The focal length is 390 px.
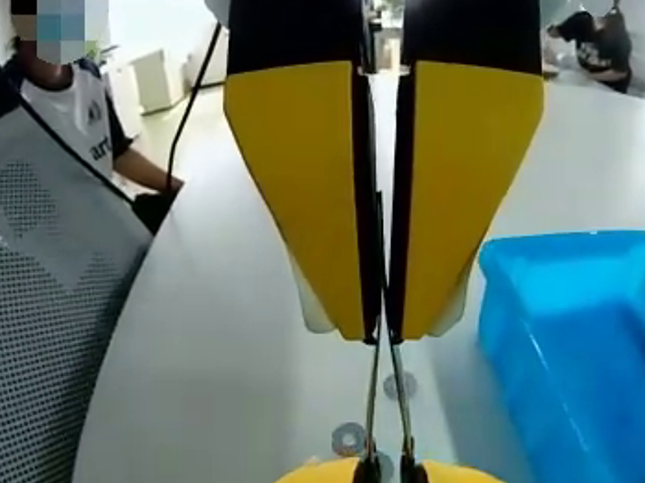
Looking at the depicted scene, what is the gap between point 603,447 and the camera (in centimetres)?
11.8

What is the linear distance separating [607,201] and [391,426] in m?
0.291

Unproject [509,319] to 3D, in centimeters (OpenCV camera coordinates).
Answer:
(7.5, 3.1, 14.1)

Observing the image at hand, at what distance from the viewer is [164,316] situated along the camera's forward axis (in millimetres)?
226

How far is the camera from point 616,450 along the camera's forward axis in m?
0.115

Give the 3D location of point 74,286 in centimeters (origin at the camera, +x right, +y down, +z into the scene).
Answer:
(-17.2, 2.4, 22.7)

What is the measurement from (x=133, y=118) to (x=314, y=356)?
362.9cm

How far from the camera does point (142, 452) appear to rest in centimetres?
15.2

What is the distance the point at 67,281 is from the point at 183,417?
13.3 cm

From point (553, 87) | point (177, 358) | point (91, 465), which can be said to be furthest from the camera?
point (553, 87)

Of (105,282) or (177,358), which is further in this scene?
(105,282)

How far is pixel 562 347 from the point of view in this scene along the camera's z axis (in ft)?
0.548

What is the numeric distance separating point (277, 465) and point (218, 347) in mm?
78

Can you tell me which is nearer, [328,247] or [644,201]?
[328,247]

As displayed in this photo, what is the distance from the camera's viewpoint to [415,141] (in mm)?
56

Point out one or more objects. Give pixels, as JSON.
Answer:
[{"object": "tweezers", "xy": [400, 393]}]

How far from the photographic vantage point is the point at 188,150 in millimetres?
2587

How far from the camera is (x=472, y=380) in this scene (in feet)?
0.540
